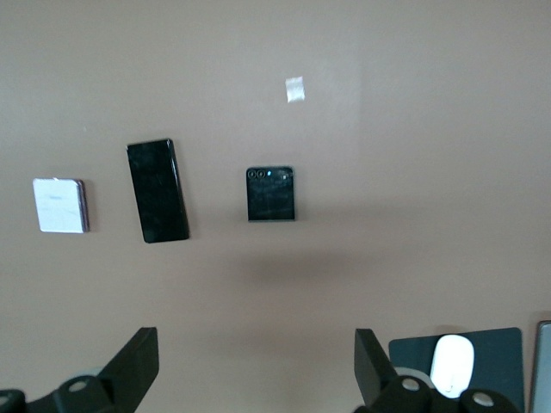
The distance from the camera to the spot at x=30, y=381 comes out to 61 cm.
Of the spot at x=88, y=291 and the spot at x=111, y=43, the camera is farther from the spot at x=88, y=291.
Looking at the spot at x=413, y=31 and the spot at x=182, y=218, what sits nearer the lens is the spot at x=413, y=31.
The distance between the lens and the spot at x=27, y=286 is 57 cm.
The distance from the spot at x=27, y=286 to the spot at x=413, y=31 is 73 cm.
